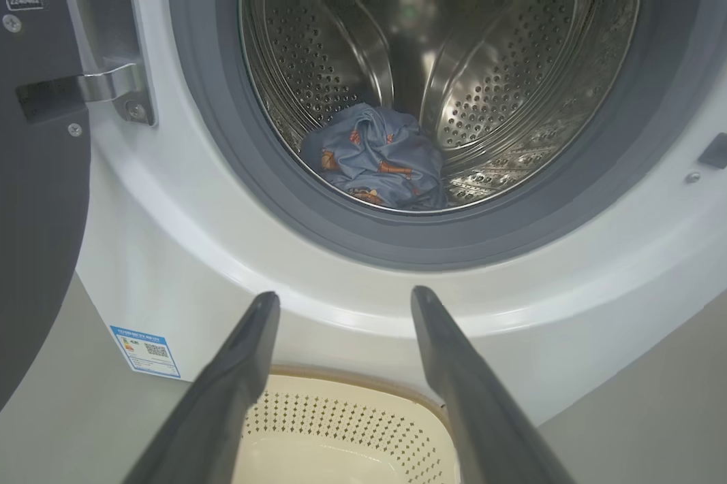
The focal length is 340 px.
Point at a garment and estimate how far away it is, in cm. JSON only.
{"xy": [371, 154], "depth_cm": 37.6}
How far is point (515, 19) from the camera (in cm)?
43.7
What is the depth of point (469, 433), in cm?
6.8
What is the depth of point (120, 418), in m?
0.423
